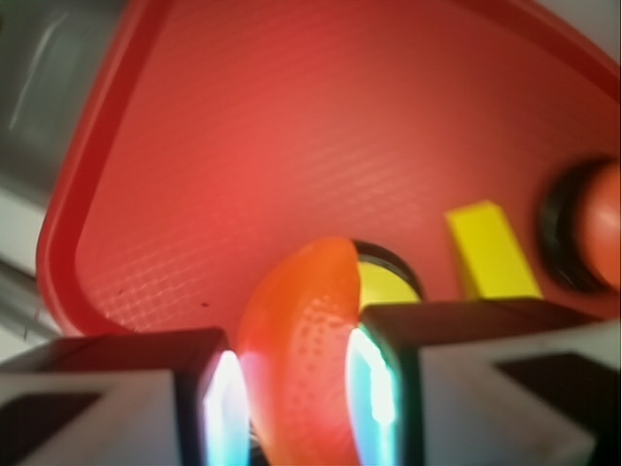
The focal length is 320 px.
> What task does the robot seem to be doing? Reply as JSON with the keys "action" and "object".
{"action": "grasping or holding", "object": "rounded orange item"}
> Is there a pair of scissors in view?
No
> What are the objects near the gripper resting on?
A red tray
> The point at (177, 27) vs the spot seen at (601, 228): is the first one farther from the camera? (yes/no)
yes
